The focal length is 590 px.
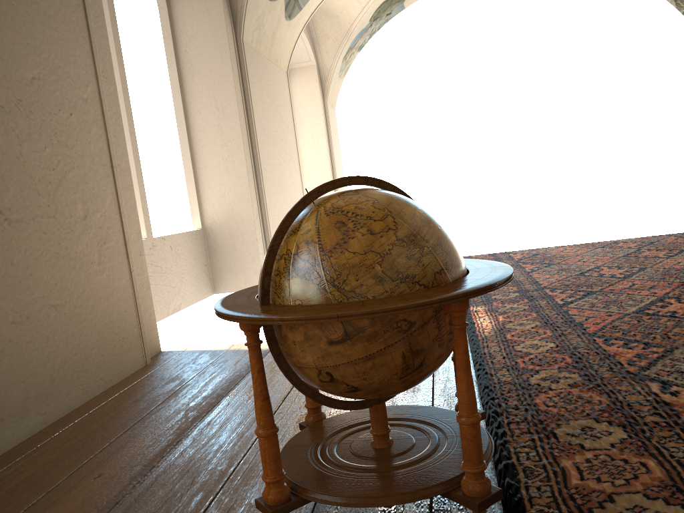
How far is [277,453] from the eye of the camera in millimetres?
2321

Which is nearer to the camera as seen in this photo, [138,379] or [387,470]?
[387,470]

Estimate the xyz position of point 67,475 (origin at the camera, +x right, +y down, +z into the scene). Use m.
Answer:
(-1.56, 1.18, 3.37)

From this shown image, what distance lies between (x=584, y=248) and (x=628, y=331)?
5.43 meters

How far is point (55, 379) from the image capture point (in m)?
4.43

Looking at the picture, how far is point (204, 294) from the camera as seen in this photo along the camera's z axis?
32.0 feet

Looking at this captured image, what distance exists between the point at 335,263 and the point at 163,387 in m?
3.25

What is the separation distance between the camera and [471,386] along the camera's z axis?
2.16 meters

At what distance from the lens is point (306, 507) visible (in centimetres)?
267

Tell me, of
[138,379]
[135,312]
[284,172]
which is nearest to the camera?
[138,379]

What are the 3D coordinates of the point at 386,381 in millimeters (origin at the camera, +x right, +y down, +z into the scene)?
(172, 436, 2289)

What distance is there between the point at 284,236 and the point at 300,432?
110 centimetres

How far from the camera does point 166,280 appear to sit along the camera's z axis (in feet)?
27.9

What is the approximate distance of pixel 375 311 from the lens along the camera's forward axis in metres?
1.96

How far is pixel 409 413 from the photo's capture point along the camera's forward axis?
2985mm

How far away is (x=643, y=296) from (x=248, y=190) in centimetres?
625

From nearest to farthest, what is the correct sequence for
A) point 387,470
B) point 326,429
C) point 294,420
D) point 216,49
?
point 387,470
point 326,429
point 294,420
point 216,49

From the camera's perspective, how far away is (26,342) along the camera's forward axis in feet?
13.7

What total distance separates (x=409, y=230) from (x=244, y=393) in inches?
104

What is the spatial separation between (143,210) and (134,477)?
5432mm

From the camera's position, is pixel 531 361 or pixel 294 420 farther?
pixel 531 361

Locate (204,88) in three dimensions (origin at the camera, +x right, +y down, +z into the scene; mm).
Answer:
(-2248, -2945, 9699)

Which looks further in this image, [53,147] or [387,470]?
[53,147]
